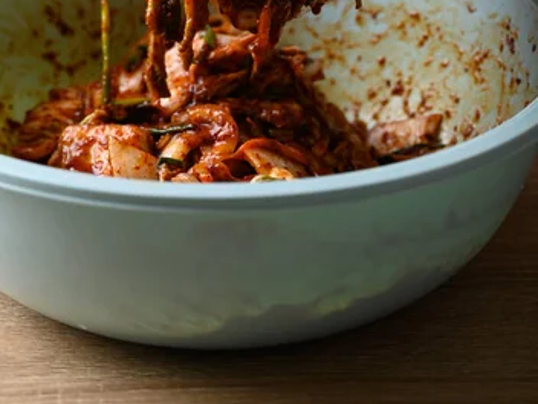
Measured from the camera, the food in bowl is 89.9 centimetres away.
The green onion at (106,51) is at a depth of 96.7 centimetres.
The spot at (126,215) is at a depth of 72.0 centimetres.
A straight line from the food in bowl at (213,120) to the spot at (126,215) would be 18.3 centimetres long.
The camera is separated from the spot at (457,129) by 95.8 centimetres.
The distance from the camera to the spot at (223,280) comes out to 73.5 centimetres.
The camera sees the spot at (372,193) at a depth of 72.6 centimetres.
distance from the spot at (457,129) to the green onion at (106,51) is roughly 19.8 centimetres
